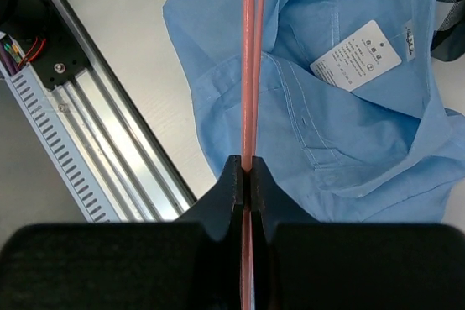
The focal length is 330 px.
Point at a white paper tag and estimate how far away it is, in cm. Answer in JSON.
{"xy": [366, 55], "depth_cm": 32.3}
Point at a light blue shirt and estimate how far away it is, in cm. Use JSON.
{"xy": [377, 152], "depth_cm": 30.8}
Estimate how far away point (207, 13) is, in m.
0.356
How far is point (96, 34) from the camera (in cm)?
45.2
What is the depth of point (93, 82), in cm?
44.6
